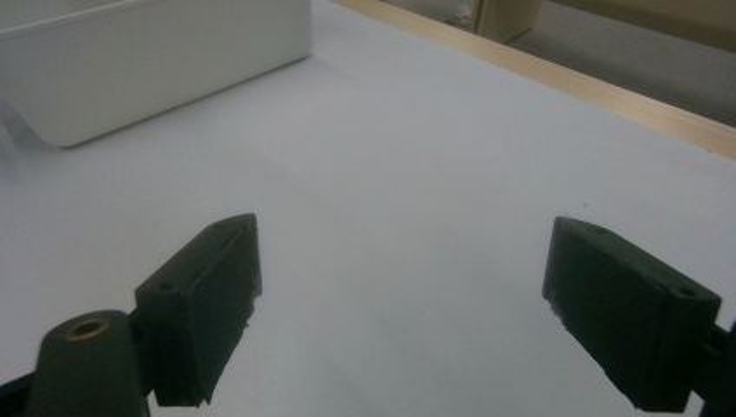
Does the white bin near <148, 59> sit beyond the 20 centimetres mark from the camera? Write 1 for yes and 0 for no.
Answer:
1
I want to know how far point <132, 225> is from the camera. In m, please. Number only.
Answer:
0.251
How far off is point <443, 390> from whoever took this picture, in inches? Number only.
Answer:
7.0
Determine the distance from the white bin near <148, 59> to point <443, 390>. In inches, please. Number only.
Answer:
12.7
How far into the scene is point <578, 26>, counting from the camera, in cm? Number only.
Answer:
199.2
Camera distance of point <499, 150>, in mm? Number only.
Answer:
295
